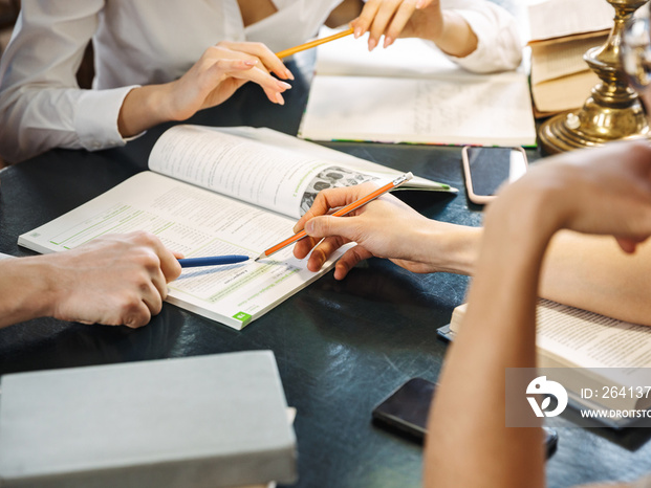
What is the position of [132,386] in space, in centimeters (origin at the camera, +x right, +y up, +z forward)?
(-18, -13, 66)

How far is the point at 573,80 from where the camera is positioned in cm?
147

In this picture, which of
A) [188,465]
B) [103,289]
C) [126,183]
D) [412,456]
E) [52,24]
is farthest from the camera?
[52,24]

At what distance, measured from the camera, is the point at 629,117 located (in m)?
1.28

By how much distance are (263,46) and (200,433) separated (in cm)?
92

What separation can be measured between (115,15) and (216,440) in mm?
1310

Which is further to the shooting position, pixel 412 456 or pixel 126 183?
pixel 126 183

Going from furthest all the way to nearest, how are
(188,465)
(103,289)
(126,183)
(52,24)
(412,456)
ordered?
(52,24) → (126,183) → (103,289) → (412,456) → (188,465)

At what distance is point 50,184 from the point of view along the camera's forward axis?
1250 mm

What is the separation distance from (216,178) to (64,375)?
0.56 m

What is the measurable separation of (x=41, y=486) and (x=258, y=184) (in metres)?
0.65

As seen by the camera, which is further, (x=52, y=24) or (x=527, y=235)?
(x=52, y=24)

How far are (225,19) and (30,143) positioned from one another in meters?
0.54

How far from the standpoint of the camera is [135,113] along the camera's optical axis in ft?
4.54

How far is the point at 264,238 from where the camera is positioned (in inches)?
41.8

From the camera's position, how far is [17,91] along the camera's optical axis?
1.50 metres

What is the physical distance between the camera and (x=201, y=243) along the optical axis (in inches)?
41.1

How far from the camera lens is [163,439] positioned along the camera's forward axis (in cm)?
59

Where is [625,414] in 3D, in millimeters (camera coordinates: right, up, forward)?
(309, -175, 715)

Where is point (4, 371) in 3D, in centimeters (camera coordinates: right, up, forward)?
(-37, -15, 82)

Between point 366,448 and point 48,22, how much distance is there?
46.5 inches

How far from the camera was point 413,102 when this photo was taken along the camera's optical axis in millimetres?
1504

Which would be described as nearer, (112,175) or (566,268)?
(566,268)
